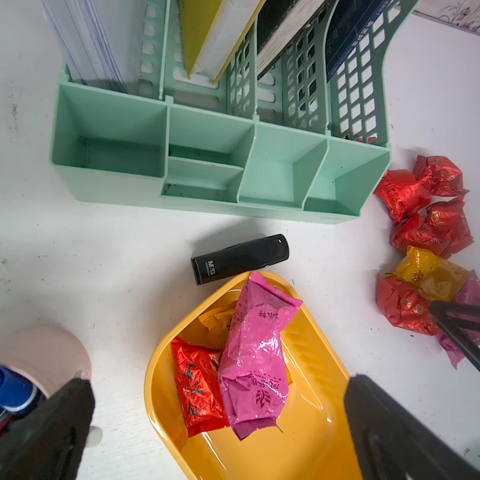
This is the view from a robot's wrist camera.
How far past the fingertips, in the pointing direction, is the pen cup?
5.8 centimetres.
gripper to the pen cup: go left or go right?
Left.
